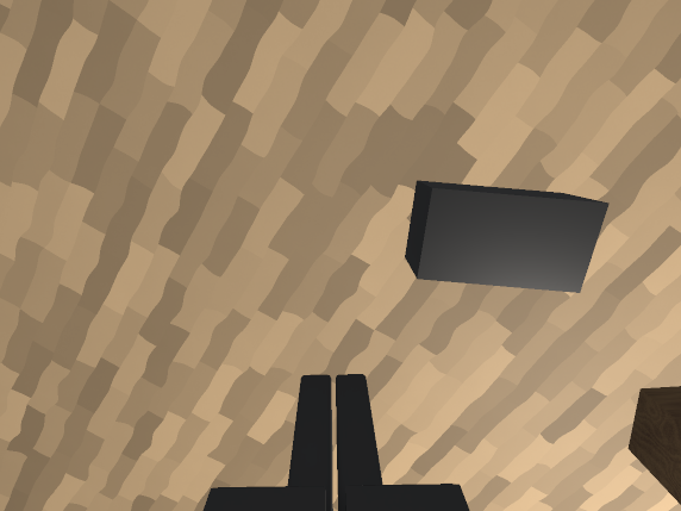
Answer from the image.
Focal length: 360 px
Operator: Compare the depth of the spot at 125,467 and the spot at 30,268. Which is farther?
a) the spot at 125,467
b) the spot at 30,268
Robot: a) the spot at 125,467
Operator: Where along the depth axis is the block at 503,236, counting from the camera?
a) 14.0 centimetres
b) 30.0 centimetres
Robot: a) 14.0 centimetres
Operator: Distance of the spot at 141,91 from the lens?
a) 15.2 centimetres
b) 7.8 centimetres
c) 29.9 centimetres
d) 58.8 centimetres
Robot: a) 15.2 centimetres
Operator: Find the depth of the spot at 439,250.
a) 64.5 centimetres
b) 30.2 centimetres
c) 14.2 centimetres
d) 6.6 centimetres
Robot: c) 14.2 centimetres
